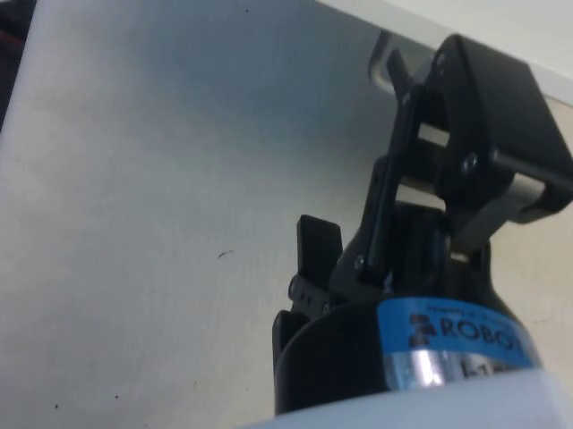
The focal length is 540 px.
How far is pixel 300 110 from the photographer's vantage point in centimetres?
49.8

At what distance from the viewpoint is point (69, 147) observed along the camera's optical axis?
1.657 feet

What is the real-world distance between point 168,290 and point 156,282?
0.014 metres

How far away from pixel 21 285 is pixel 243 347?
0.708ft

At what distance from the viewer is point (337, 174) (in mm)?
501

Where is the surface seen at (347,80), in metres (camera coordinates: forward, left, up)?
(0.496, -0.054, 0.130)

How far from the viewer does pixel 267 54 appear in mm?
496

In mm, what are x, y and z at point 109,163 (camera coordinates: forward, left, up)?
(506, 165, 57)

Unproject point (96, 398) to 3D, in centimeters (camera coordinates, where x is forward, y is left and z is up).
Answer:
(52.0, 18.2, -16.5)

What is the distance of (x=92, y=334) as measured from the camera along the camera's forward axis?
0.516 m

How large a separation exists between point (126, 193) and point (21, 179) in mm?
98

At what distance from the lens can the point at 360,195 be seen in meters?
0.502

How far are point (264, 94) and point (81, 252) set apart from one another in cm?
22.6

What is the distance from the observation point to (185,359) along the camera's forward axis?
515 mm

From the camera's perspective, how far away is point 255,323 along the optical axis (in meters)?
0.512

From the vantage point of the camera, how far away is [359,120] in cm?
49.8

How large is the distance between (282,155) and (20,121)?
0.242 m

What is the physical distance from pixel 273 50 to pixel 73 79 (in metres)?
0.184
